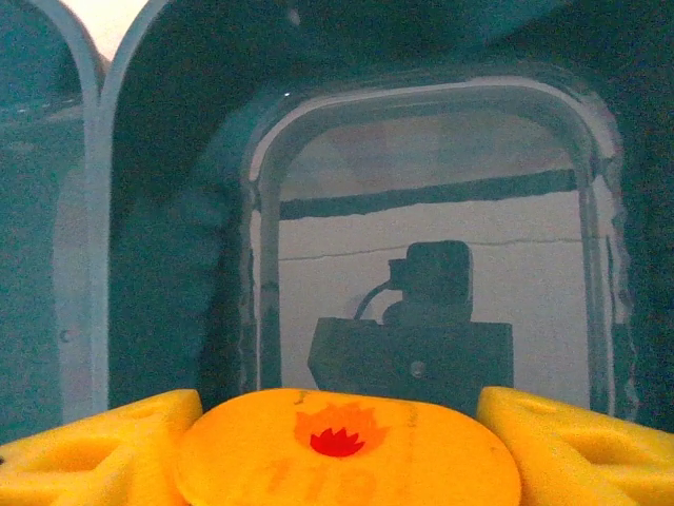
Operator: distance point (x=574, y=335) and point (x=178, y=149)
A. 0.8 in B. 1.6 in C. 5.7 in D. 3.0 in
Robot: C. 5.7 in
Operator: What distance separates point (x=264, y=127) from the camera?
A. 6.3 in B. 1.6 in C. 2.5 in D. 4.0 in
Robot: A. 6.3 in
Operator: Between point (x=255, y=284) and point (x=232, y=40), what's the distance?
A. 2.1 in B. 9.4 in C. 3.5 in D. 5.7 in
Robot: C. 3.5 in
Operator: What's the range from the camera to point (x=255, y=284)?
A. 13.4 in B. 6.6 in C. 27.1 in D. 3.3 in
Robot: B. 6.6 in
Operator: What distance is point (x=574, y=335) from the camera at?
A. 9.8 in B. 17.2 in C. 5.5 in
Robot: C. 5.5 in
Operator: What's the depth of point (x=122, y=247) in this frame?
A. 4.4 in B. 2.4 in
Robot: A. 4.4 in
Operator: Tell me the distance between the camera and point (x=178, y=149).
A. 5.2 in B. 3.0 in
Robot: A. 5.2 in
Operator: I'm wondering how far point (x=122, y=247) is from point (x=264, y=127).
A. 0.6 in B. 2.9 in C. 1.7 in D. 1.0 in
Robot: B. 2.9 in
